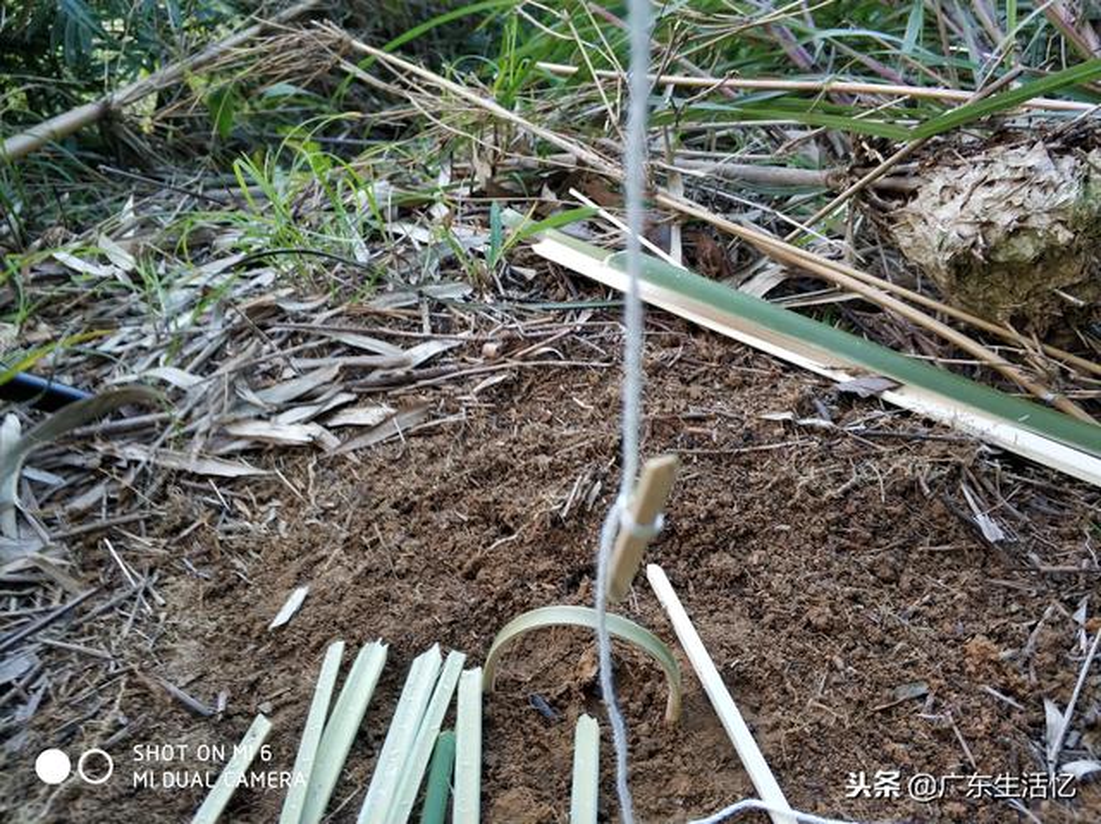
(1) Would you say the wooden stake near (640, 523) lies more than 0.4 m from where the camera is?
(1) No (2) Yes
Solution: 2
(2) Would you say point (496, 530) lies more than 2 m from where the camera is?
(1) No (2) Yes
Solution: 1
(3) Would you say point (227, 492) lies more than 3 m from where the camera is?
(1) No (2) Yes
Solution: 1
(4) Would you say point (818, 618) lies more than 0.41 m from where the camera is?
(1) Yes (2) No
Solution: 1
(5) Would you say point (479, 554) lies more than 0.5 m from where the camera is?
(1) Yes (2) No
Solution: 1
